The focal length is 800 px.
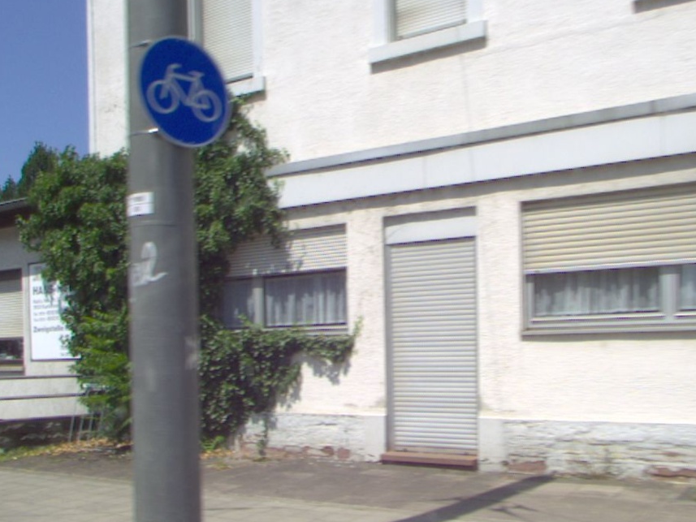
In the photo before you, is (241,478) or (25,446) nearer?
(241,478)

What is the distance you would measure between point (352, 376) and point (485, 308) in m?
1.85

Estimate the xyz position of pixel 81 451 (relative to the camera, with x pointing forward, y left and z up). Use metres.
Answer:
(10.69, 3.62, -2.49)

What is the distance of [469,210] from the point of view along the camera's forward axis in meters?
8.75

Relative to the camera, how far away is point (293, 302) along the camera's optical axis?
10.1 meters

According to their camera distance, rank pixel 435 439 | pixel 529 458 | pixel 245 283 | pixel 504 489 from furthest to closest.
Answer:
pixel 245 283 → pixel 435 439 → pixel 529 458 → pixel 504 489

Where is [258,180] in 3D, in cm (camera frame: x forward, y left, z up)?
(1014, 111, 94)

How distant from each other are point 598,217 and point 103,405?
6954 mm

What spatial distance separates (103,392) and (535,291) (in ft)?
21.0

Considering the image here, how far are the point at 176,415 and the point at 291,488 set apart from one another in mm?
3628

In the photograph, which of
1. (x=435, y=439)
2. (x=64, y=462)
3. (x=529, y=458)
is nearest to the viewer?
(x=529, y=458)

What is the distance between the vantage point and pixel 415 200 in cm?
910

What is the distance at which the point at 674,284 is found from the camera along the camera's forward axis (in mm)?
7563

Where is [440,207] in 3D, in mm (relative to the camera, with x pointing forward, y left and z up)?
(8903, -1024, 560)

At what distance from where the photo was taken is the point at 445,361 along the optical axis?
8.78 metres

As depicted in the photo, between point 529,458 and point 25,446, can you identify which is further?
point 25,446

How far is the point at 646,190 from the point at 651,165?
0.23 m

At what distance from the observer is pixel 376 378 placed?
30.1 feet

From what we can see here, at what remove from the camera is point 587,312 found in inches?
318

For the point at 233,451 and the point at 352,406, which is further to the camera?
the point at 233,451

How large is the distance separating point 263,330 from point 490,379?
3.11 meters

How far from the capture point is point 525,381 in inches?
322

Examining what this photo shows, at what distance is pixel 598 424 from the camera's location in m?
7.71
